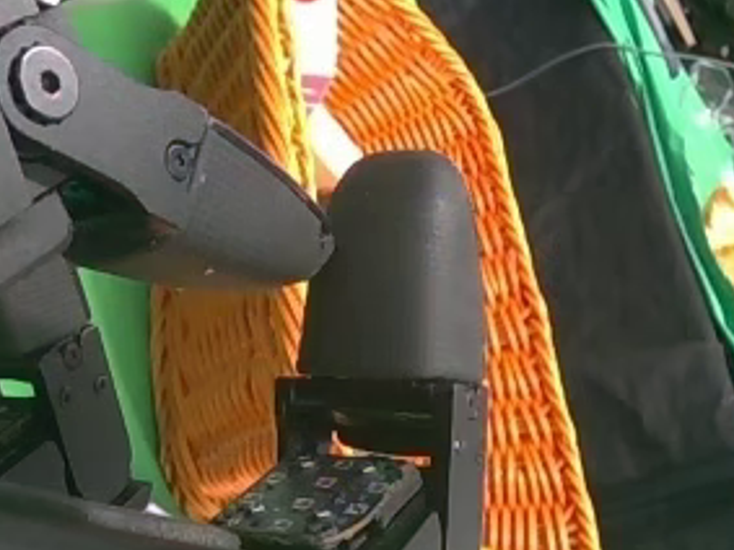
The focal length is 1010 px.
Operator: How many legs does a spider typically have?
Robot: Eight legs.
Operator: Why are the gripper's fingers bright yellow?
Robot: They are not yellow; they are dark grey or black.
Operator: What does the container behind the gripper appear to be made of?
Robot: Woven wicker or a similar material.
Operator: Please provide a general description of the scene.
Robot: Dark mechanical gripper fingers occupy the foreground, with visible screws and joints. Behind them is a woven orange container, with green surfaces and black material around it. A thin cable is visible toward the upper right.
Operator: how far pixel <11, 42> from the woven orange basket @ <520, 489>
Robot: about 13.8 inches
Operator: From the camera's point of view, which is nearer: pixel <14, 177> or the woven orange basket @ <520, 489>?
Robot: pixel <14, 177>
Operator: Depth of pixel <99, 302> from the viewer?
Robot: about 13.1 inches
